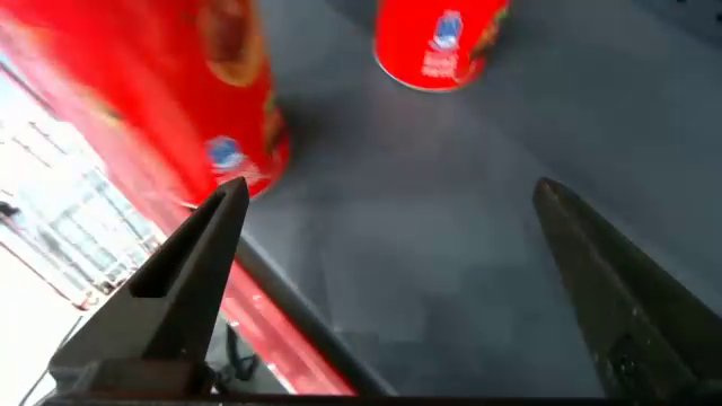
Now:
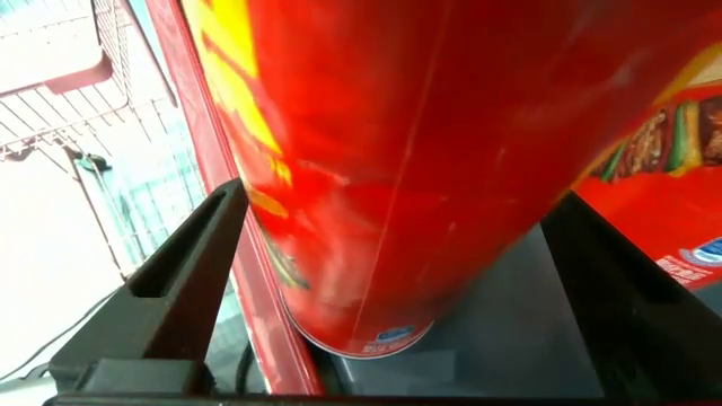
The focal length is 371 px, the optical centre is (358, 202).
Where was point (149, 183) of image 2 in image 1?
[68, 210]
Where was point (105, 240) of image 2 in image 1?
[42, 279]
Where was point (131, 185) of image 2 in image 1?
[48, 219]
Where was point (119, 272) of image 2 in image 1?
[70, 303]
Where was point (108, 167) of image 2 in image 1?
[15, 209]
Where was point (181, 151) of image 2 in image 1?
[90, 168]
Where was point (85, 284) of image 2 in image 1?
[39, 329]
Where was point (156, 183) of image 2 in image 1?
[75, 208]
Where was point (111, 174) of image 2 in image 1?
[21, 215]
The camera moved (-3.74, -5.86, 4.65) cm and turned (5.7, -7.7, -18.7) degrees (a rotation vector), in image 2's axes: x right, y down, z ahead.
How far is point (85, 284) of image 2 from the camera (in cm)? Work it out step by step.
Same point in image 1: (39, 329)
Lens distortion: small
With the camera's turn undone = (39, 329) rotated by (-5.7, 7.7, 18.7) degrees = (84, 261)
Disparity in y = 261 - 284 = -23 px
Pixels from centre = 261 - 202 = 59 px
Depth = (focal length * move down - pixels from centre * move ahead) / disparity = (371 * (-5.86) - 59 * 4.65) / (-23) = (-2174.06 - 274.35) / (-23) = -2448.41 / (-23) = 106.5 cm
